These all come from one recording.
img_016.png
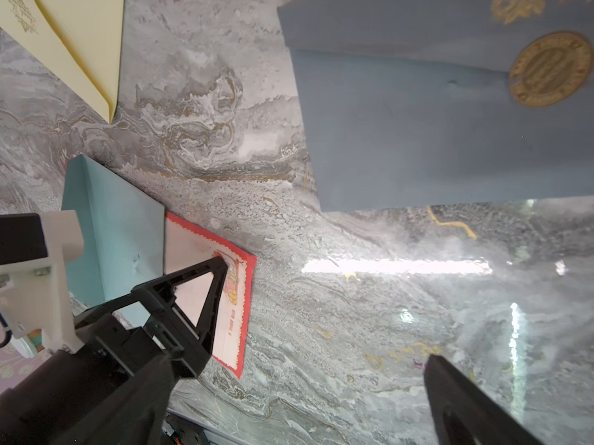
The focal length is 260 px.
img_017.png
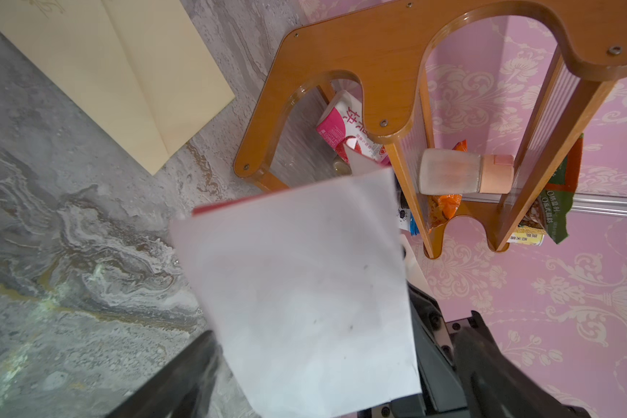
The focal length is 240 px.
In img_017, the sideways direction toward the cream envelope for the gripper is left.
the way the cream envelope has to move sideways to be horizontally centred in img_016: right.
